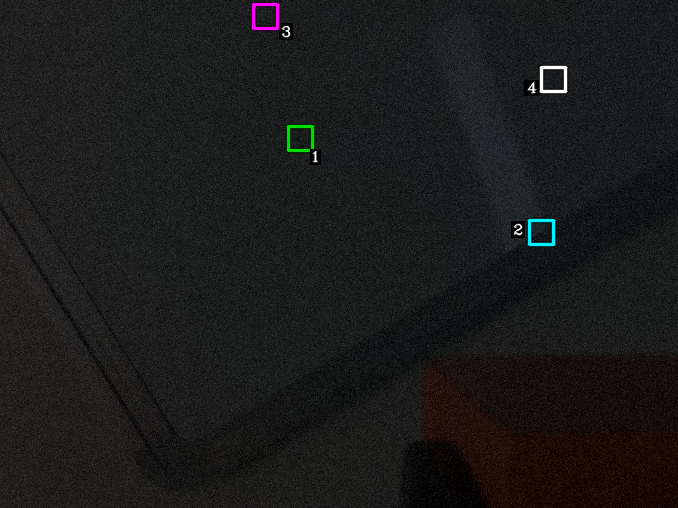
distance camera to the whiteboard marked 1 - 314 millimetres.
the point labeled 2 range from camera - 329 millimetres.
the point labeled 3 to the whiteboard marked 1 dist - 48 millimetres.
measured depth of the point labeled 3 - 312 millimetres.
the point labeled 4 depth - 329 millimetres.
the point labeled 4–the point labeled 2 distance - 62 millimetres.
